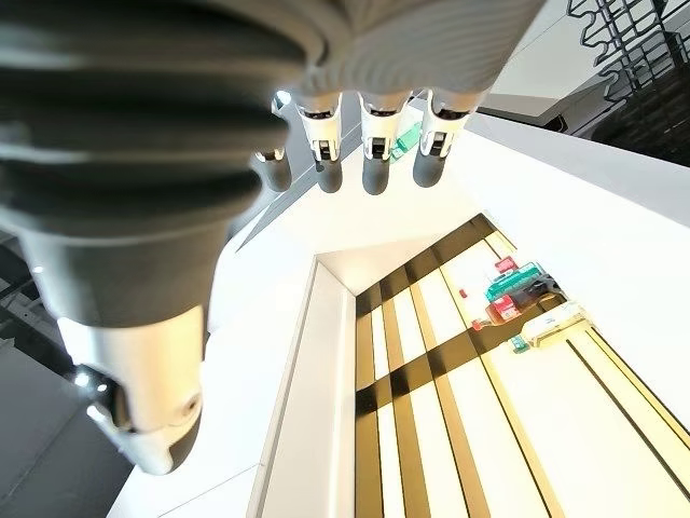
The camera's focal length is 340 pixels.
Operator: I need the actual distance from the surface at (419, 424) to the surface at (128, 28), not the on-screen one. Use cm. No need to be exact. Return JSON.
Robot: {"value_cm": 88}
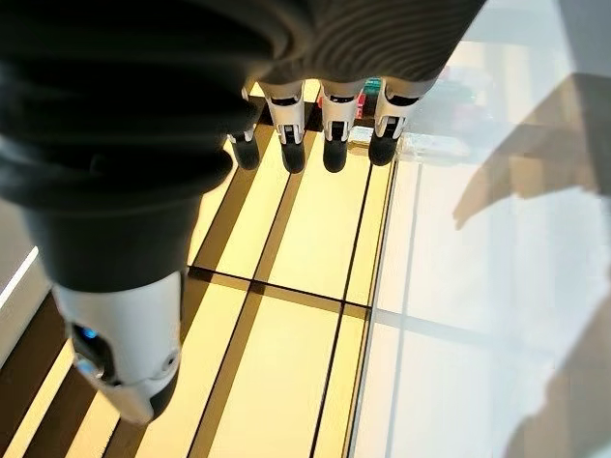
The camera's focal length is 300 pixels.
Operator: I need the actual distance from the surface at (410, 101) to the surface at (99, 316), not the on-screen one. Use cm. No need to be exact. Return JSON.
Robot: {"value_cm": 12}
